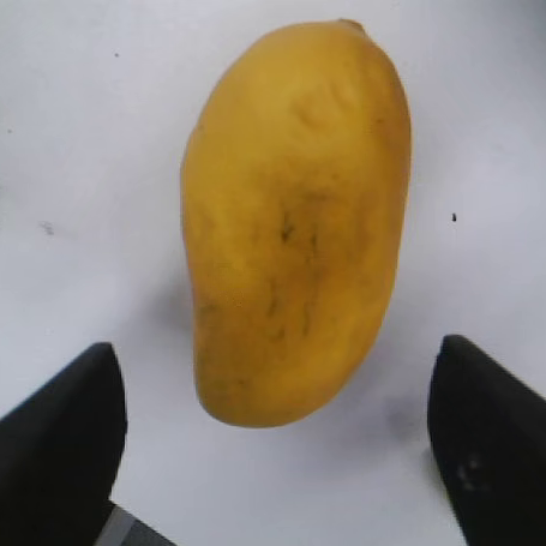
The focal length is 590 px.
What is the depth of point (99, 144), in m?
0.185
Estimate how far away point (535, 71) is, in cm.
18.0
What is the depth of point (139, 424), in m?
0.221
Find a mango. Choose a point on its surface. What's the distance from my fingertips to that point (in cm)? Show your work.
Where the fingertips would meet: at (281, 389), depth ≈ 12.1 cm
Mango: at (295, 205), depth ≈ 14.1 cm
Ahead = object depth - fingertip depth = 14.1 - 12.1 = 2.0 cm
Right of the fingertips ≈ 0.3 cm
Down from the fingertips ≈ -4.0 cm
Distance = √(ahead² + right² + down²) = √(2.0² + 0.3² + (-4.0)²) = 4.5 cm
